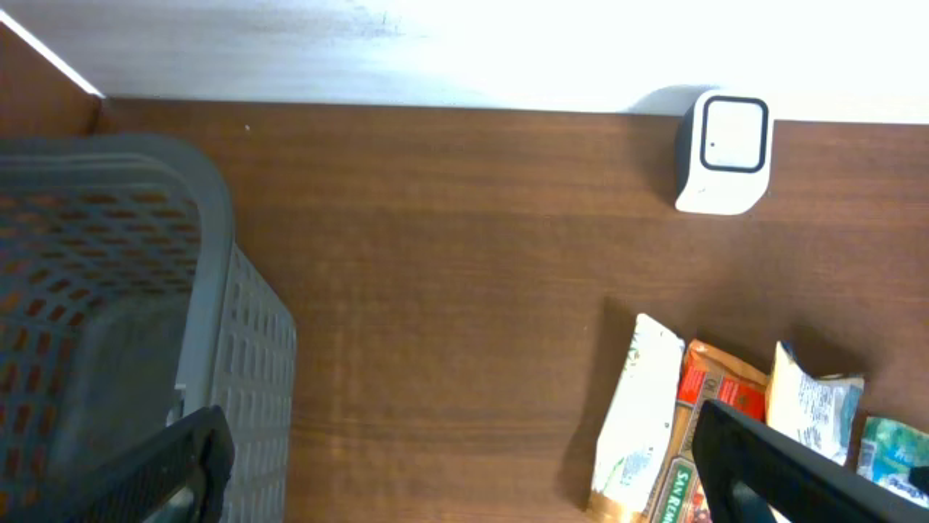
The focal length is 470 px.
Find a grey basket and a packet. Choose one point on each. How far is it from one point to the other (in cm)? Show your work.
Grey basket: at (150, 334), depth ≈ 52.3 cm
Packet: at (633, 438), depth ≈ 46.9 cm
Difference in the image plane ≈ 52.9 cm
Depth difference = 52.3 - 46.9 = 5.4 cm
Straight-line distance = √(difference in the image plane² + depth difference²) = √(52.9² + 5.4²) = 53.2 cm
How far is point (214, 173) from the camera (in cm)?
28.5
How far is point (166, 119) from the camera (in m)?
0.634
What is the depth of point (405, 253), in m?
0.571
